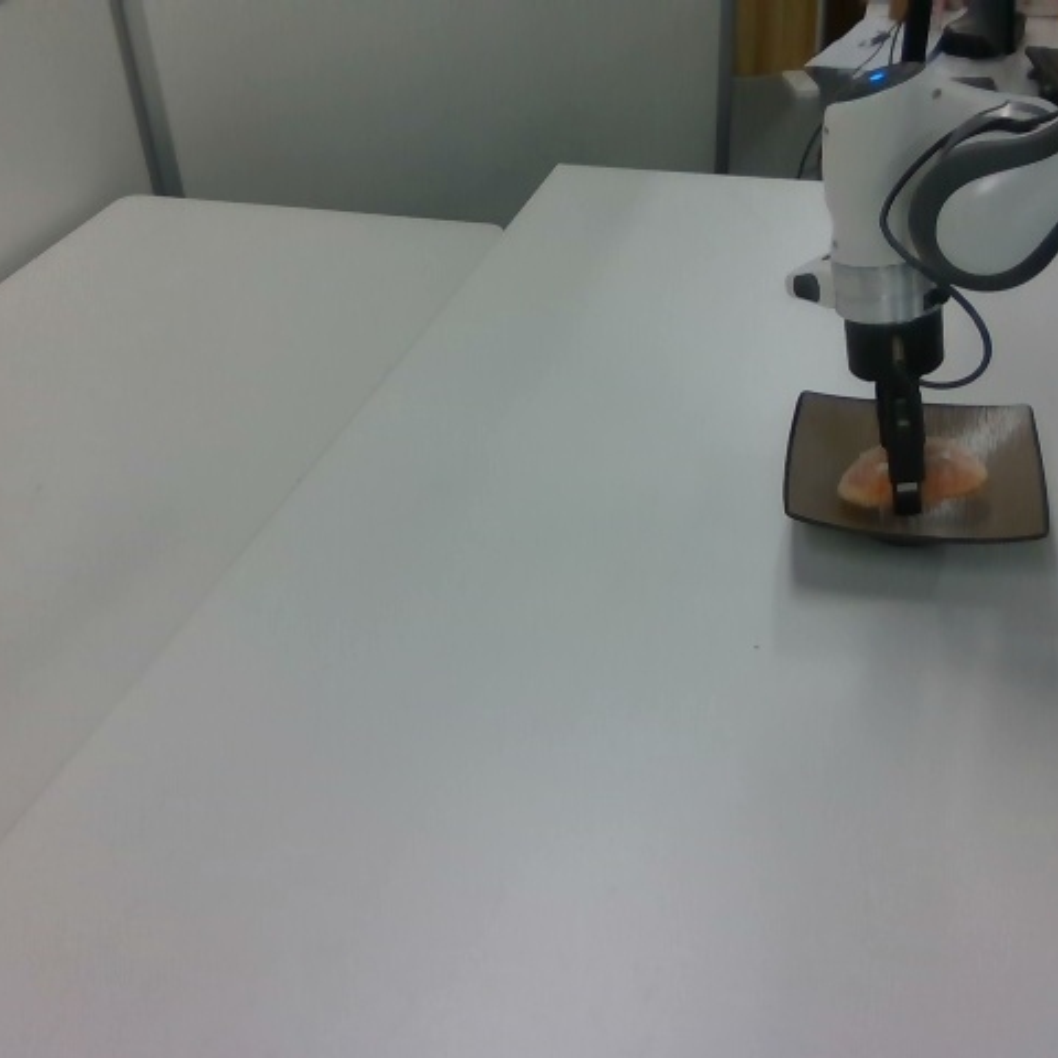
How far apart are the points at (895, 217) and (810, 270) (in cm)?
10.3
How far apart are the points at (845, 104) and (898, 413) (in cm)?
24.6
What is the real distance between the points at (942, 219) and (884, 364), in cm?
18.4
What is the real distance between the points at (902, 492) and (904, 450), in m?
0.056
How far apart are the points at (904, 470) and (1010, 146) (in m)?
0.291
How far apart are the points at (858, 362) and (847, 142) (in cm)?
18.3
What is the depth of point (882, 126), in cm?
96.8
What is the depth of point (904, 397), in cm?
107.9
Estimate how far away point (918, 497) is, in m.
1.123
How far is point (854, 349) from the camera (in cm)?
108.4
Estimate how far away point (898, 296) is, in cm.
102.9
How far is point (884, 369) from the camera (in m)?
1.070
